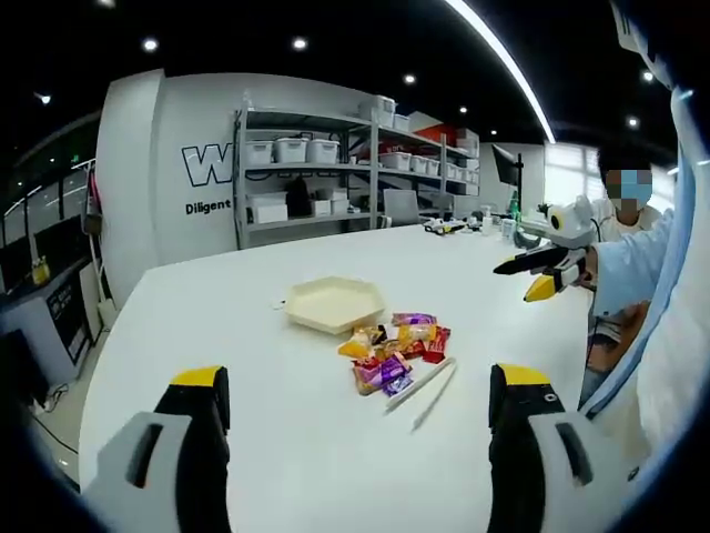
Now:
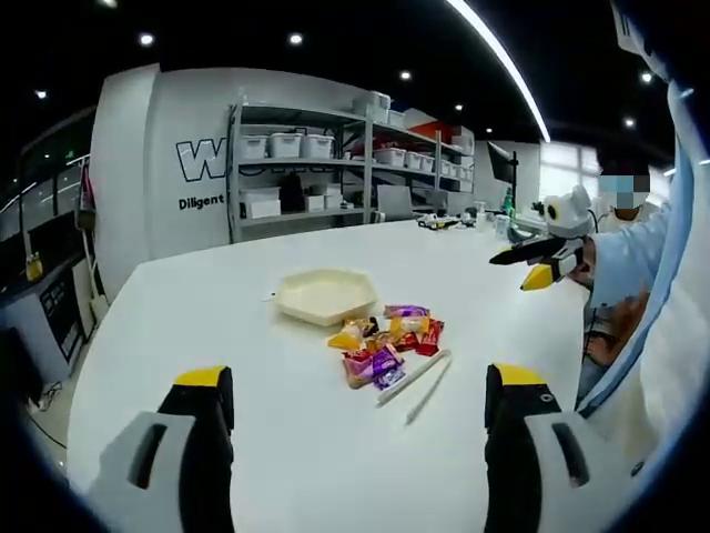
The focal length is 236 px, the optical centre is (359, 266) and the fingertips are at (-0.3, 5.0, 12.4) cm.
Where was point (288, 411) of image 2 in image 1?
[299, 417]
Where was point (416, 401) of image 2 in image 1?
[423, 407]
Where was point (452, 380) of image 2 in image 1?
[457, 386]
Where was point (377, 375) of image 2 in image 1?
[386, 382]
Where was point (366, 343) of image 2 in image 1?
[375, 351]
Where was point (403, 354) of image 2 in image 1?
[410, 362]
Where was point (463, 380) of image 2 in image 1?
[468, 386]
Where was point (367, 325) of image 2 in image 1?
[376, 333]
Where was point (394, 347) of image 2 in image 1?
[402, 354]
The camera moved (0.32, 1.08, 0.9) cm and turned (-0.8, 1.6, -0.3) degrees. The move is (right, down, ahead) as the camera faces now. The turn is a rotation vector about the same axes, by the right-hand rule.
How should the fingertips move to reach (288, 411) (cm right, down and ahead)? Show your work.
In image 1: (299, 417)
Lens distortion: too large to triangulate
Depth by eye: about 22.7 cm
Right of the camera: about -8.2 cm
Down from the camera: about 16.9 cm
Offset = (right, down, depth) - fingertips = (-8.2, 16.9, 22.7) - (-0.3, 5.0, 12.4) = (-7.9, 11.9, 10.3) cm
Between the fingers? no
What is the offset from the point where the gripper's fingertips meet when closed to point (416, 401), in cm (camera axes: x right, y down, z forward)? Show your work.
In image 1: (423, 407)
Lens distortion: too large to triangulate
Depth by eye: about 24.8 cm
Right of the camera: about 7.0 cm
Down from the camera: about 16.5 cm
Offset = (right, down, depth) - fingertips = (7.0, 16.5, 24.8) - (-0.3, 5.0, 12.4) = (7.3, 11.5, 12.4) cm
Between the fingers? no
